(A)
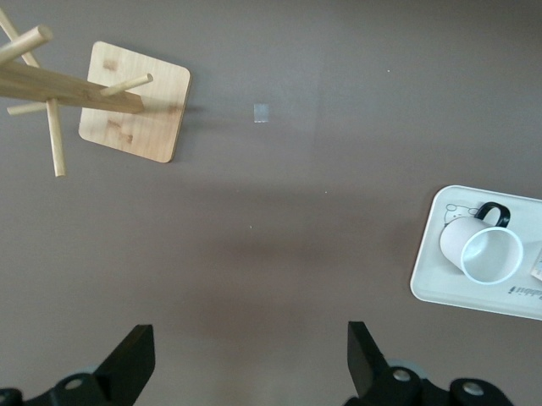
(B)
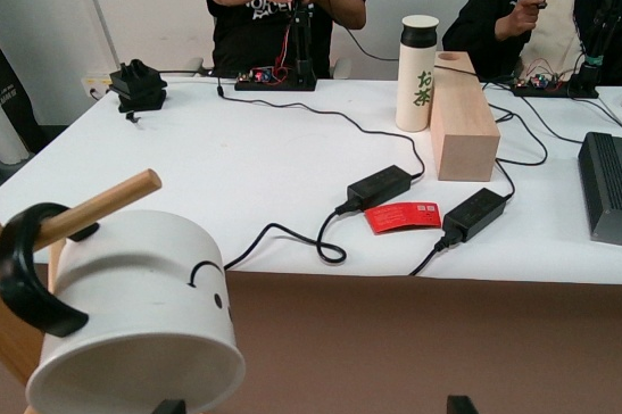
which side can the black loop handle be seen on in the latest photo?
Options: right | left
left
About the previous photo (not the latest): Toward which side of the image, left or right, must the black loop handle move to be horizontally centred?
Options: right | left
left
